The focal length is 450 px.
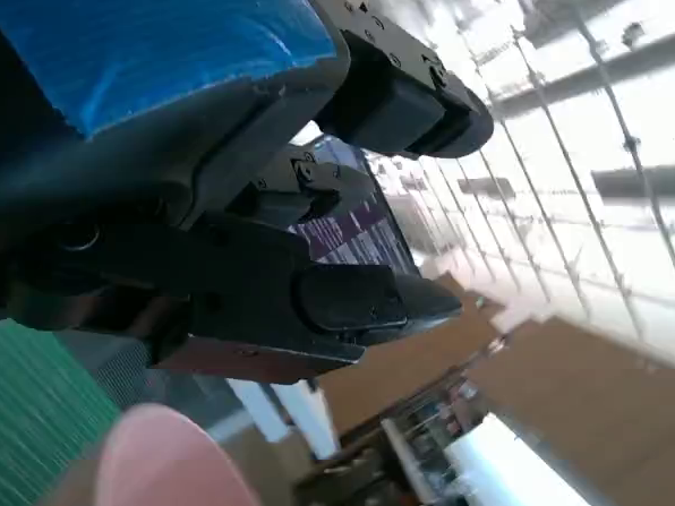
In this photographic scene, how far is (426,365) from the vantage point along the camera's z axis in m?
3.656

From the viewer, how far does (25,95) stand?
51 mm

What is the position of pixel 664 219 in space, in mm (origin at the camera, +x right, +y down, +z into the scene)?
(1960, -203, 2670)

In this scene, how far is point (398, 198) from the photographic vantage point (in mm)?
5178

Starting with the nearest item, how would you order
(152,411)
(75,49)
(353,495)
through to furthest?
(75,49)
(152,411)
(353,495)

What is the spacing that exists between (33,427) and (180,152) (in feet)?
1.089

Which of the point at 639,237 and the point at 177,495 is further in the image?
the point at 639,237

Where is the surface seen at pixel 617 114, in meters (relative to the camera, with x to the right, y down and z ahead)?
(1.635, -0.806, 2.608)

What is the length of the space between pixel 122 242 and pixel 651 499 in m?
2.474

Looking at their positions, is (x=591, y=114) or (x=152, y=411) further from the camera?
(x=591, y=114)

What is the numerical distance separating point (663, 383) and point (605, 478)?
66.6 centimetres

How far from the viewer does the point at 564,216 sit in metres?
3.525

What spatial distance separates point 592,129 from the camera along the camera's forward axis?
111.88 inches

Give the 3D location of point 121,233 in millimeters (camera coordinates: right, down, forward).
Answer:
(-32, -3, 66)

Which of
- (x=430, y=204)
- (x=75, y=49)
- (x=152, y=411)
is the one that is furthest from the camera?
(x=430, y=204)

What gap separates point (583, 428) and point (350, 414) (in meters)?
1.624

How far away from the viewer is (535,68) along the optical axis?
9.984 feet

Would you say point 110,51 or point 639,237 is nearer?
point 110,51

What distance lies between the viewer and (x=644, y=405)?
2277 millimetres

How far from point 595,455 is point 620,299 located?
1.547 metres

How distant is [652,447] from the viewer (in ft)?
6.731

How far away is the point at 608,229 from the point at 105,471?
140.72 inches

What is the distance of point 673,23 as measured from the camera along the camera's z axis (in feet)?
6.952
